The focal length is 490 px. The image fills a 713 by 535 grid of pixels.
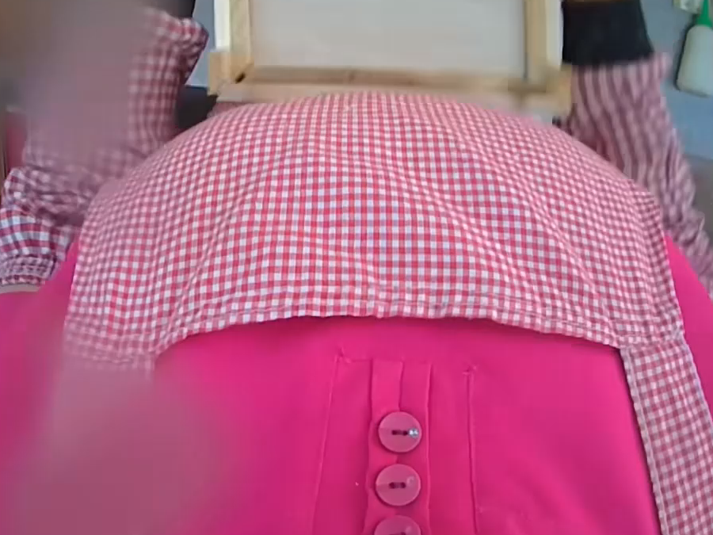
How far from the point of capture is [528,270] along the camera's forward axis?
0.530ft

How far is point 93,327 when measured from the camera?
0.482 ft

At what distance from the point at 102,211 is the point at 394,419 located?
0.448 feet

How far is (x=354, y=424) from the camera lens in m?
0.141

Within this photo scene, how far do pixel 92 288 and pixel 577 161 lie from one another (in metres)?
0.202

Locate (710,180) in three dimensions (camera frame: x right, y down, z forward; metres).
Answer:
(1.011, -0.196, 1.109)

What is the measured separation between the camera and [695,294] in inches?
6.71

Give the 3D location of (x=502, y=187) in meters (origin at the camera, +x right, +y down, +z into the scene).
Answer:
(0.053, -0.028, 0.170)

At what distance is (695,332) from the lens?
15.9 cm

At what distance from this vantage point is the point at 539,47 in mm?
249

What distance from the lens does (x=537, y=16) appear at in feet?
0.797

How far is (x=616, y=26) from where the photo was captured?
0.765 ft

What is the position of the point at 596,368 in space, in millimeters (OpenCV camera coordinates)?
(81, 37, 151)

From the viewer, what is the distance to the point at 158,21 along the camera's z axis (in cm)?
22.8
